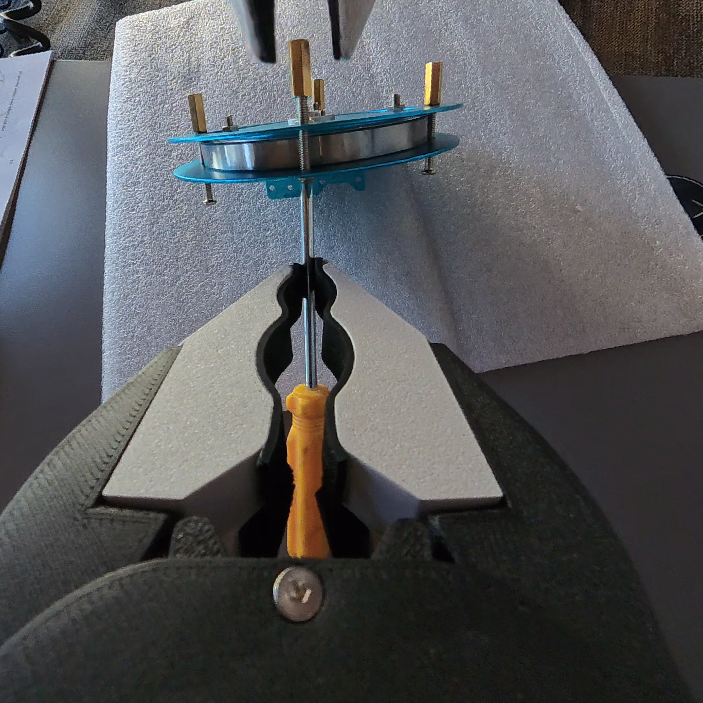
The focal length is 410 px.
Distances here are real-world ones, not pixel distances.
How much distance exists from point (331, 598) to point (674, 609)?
165 millimetres

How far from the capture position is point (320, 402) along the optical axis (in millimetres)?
147

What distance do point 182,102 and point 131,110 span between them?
0.037 metres

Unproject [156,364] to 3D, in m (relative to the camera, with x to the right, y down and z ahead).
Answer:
(-0.043, 0.003, 0.087)

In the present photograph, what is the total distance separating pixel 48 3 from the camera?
4.395 ft

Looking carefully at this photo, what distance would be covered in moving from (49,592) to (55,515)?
0.44 inches

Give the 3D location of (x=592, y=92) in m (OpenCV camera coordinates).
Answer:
(0.121, -0.133, 0.210)

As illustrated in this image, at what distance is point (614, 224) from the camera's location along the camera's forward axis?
0.194 meters

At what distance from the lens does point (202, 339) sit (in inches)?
3.75

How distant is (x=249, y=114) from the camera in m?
0.232

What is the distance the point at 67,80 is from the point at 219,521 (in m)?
0.352

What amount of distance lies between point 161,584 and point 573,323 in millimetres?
183

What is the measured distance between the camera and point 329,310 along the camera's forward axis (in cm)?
10.7

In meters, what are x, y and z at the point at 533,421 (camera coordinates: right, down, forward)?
(0.072, 0.027, 0.181)

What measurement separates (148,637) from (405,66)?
10.74 inches

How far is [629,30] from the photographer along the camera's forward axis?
103.5cm

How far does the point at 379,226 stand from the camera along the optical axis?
8.09 inches

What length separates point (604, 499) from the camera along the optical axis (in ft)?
0.566
